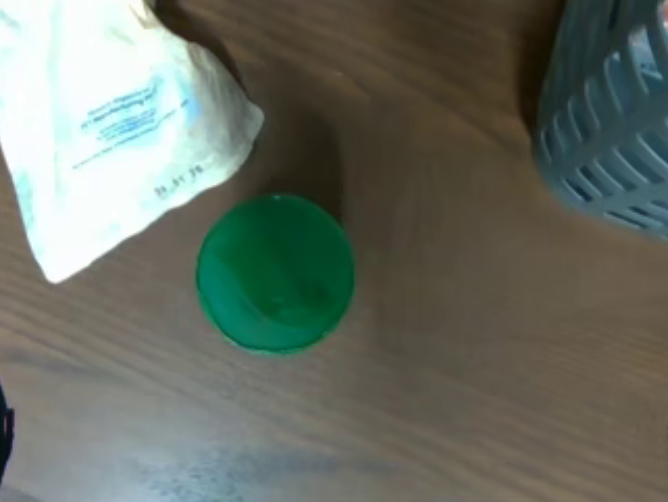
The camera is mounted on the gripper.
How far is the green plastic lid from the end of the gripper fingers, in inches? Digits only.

7.2

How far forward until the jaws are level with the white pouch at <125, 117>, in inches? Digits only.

9.3

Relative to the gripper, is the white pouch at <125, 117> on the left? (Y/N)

Y

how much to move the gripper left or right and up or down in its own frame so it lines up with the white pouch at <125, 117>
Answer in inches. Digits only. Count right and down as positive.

-4.1, 1.9

